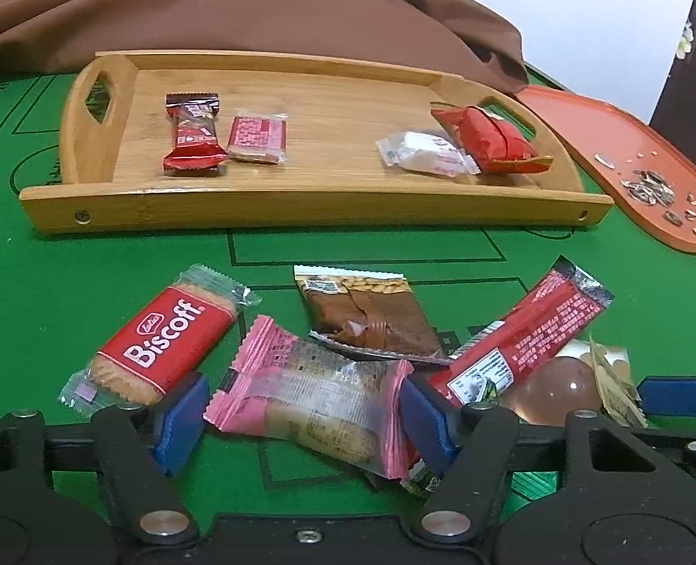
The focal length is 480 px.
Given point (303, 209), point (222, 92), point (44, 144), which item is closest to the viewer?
point (303, 209)

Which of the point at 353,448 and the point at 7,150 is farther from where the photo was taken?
the point at 7,150

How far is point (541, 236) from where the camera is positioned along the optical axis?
0.308 meters

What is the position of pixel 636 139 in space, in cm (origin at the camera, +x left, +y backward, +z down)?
(-40.9, -56.4, -19.5)

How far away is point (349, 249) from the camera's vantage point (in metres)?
0.251

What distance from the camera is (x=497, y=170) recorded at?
12.72 inches

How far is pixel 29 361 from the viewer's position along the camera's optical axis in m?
0.157

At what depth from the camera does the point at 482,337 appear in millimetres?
193

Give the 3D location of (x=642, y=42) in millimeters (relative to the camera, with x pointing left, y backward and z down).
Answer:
(-894, -1099, -698)

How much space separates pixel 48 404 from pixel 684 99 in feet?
6.220

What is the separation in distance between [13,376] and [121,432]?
10.5 centimetres

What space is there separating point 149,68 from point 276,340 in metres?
0.337

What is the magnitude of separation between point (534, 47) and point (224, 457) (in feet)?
4.077

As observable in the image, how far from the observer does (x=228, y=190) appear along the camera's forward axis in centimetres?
22.3

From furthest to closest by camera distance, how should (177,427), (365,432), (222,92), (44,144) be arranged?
(222,92)
(44,144)
(365,432)
(177,427)

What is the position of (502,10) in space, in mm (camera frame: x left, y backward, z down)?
(-382, -978, -644)

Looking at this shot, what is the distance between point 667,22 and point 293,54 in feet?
4.394

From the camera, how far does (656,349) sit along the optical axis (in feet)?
0.797

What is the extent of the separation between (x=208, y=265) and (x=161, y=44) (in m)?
0.294

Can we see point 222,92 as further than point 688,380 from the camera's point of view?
Yes

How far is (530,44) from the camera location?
1.054m

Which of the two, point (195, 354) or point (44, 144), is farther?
point (44, 144)

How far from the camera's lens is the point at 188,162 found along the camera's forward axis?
0.823 feet
